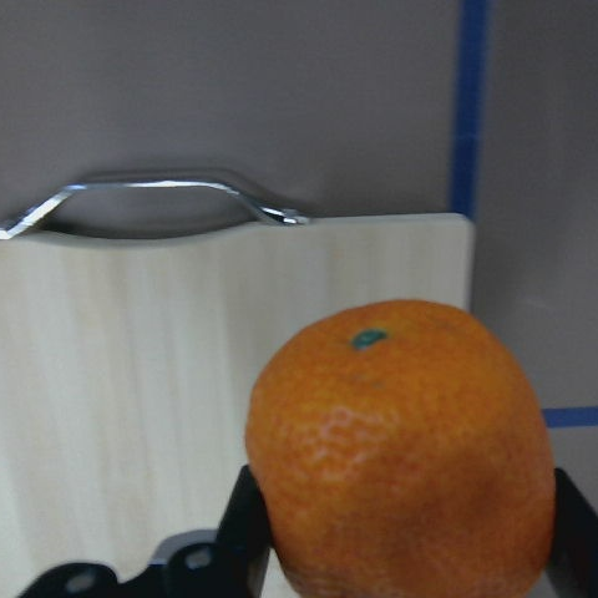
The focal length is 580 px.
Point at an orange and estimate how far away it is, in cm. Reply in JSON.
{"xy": [400, 451], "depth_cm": 12.1}
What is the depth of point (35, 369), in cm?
23.0
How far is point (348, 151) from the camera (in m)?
0.213
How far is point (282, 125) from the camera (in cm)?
21.0
